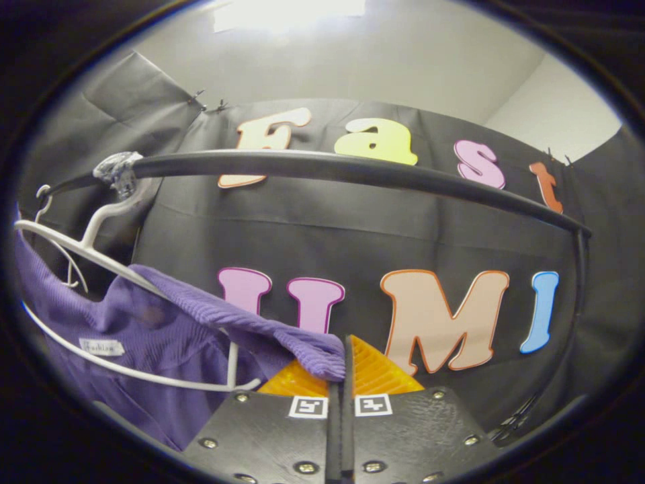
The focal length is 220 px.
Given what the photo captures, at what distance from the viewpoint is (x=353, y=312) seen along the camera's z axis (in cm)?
39.9

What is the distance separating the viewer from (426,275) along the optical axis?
38.0 cm

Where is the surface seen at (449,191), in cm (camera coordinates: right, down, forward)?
(7.4, -3.4, 10.8)

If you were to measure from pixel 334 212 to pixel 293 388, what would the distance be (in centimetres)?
42.7

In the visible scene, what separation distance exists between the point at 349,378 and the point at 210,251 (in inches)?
19.95

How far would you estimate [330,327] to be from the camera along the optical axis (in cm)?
39.9

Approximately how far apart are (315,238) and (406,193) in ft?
0.82

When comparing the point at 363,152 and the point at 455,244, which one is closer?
the point at 455,244

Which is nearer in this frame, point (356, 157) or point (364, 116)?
point (356, 157)

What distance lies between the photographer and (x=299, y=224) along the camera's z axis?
476 mm

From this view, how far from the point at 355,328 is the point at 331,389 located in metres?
0.34

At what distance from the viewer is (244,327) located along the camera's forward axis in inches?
4.49

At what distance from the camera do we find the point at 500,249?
40.5 cm

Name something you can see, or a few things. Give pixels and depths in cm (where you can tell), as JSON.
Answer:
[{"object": "purple garment", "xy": [142, 335]}, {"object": "rail", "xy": [344, 168], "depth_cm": 10.5}]

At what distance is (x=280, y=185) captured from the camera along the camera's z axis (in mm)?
522

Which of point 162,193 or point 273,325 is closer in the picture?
point 273,325

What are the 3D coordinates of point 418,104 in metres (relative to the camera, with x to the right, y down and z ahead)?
(0.686, -1.185, 1.177)

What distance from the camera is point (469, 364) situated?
329mm
